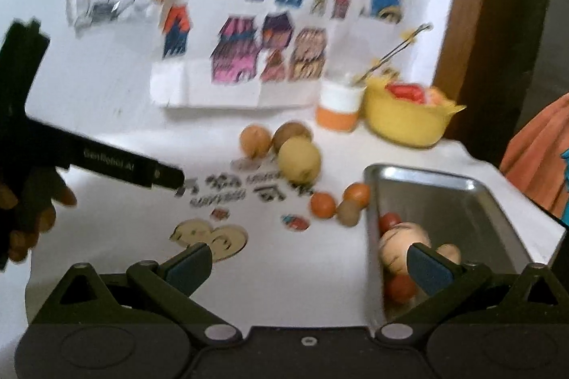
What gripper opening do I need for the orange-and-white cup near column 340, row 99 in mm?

78

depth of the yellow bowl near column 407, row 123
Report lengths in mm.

524

